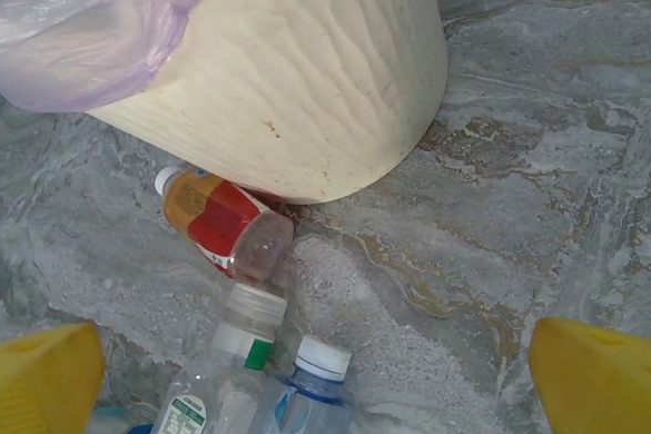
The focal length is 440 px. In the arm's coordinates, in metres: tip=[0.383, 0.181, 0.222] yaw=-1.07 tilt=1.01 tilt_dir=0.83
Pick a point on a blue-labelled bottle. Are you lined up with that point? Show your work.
Blue-labelled bottle: at (306, 405)
Where the gripper would land if lowered vertically: (476, 380)
Offset right in the image ≈ -0.086 m
Offset up in the image ≈ -0.011 m
Image right, in the arm's axes = (cos(yaw), sin(yaw)) = (cos(-1.07), sin(-1.07)) = (0.480, -0.877)
Image up, in the arm's axes = (-sin(yaw), cos(yaw)) = (0.877, 0.480)
Move = offset right * image right + offset up * image up = -0.086 * (0.480, -0.877) + (-0.011) * (0.877, 0.480) = (-0.051, 0.070) m
New position = tip + move = (0.383, 0.181) + (-0.051, 0.070) = (0.332, 0.251) m
Length of the move = sqrt((-0.051)^2 + 0.070^2) = 0.087 m
Lined up (within 0.02 m)? 0.087 >= 0.02, so no
